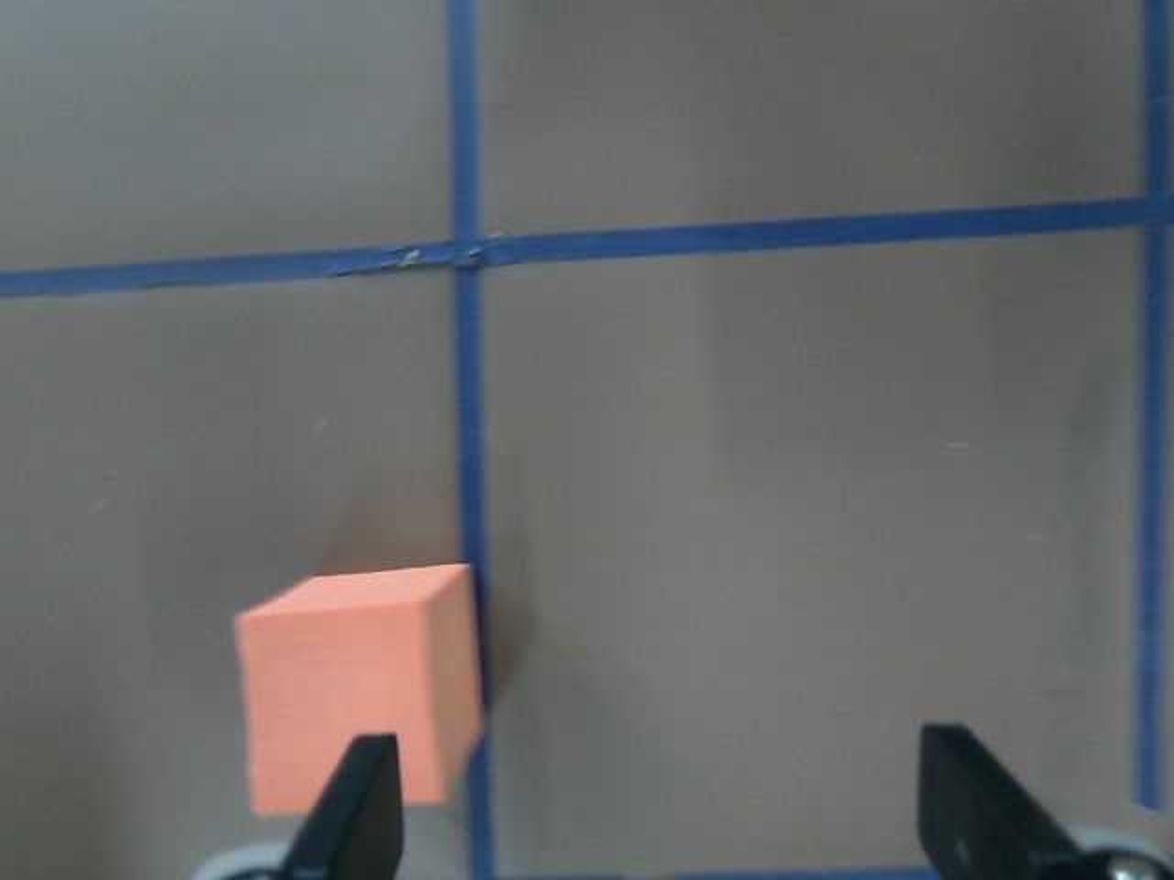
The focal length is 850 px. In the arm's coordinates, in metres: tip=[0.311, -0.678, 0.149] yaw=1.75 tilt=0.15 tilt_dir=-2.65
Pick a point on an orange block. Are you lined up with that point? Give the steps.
Orange block: at (353, 655)
Where the gripper would land: (644, 608)
Gap right in the picture ≈ -0.089 m
Gap up in the picture ≈ -0.002 m
Picture right, in the arm's axes = (cos(yaw), sin(yaw)) = (cos(1.75), sin(1.75)) = (-0.178, 0.984)
Picture up, in the arm's axes = (-sin(yaw), cos(yaw)) = (-0.984, -0.178)
Move = gap right × picture right + gap up × picture up = -0.089 × (-0.178, 0.984) + (-0.002) × (-0.984, -0.178) = (0.018, -0.087) m
Target = tip + move = (0.311, -0.678) + (0.018, -0.087) = (0.329, -0.765) m
Distance to move = √(0.018² + (-0.087)²) = 0.089 m
Lined up (within 0.02 m)? 0.089 ≥ 0.02, so no
